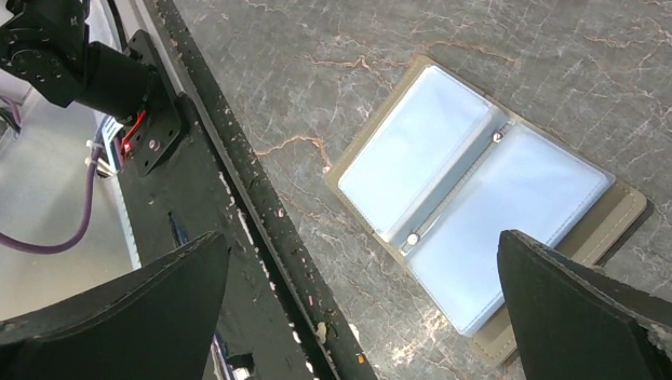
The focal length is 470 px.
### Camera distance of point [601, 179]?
Around 19.4cm.

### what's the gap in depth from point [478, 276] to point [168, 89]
By about 25.3cm.

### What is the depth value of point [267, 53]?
40.0cm from the camera.

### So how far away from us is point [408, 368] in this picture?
Roughly 24.5cm from the viewpoint.

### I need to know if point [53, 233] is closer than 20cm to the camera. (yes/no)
No

